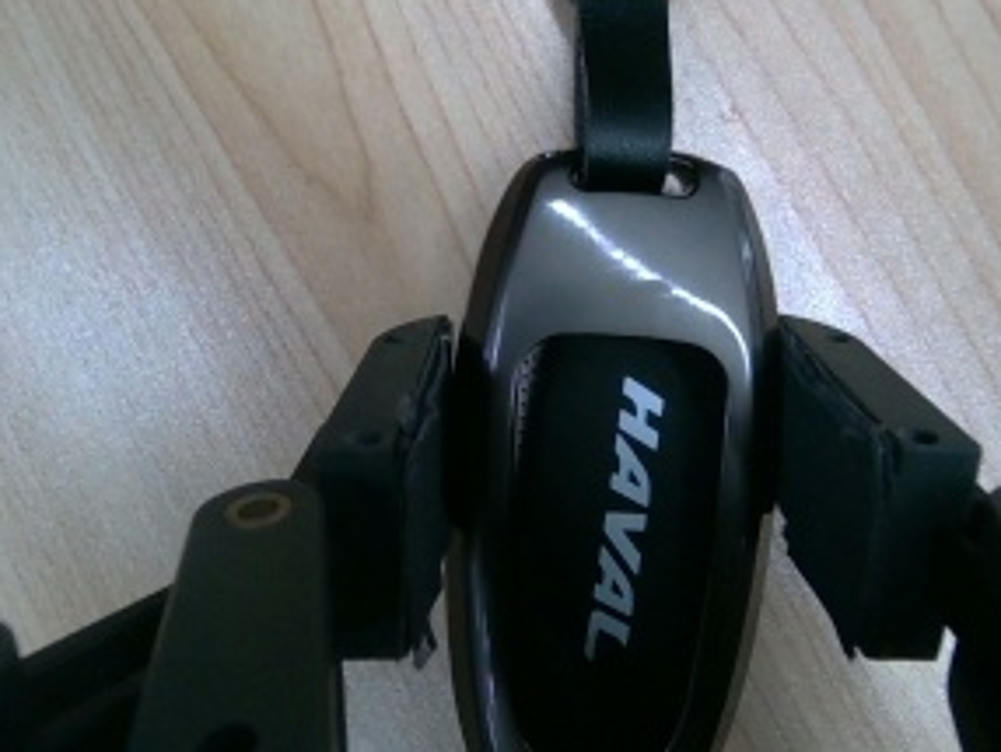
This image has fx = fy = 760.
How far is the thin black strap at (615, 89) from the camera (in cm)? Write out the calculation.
Real size ≈ 1.0 cm
Edge pixels: (577, 90), (671, 88)
Apparent size = sqrt((671 - 577)^2 + (90 - 88)^2) = 94 px
Depth = focal length * real size / apparent size = 760 * 1.0 / 94 = 8.1 cm
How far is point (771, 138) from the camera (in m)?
0.110
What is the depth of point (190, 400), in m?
0.111
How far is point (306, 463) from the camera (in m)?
0.070
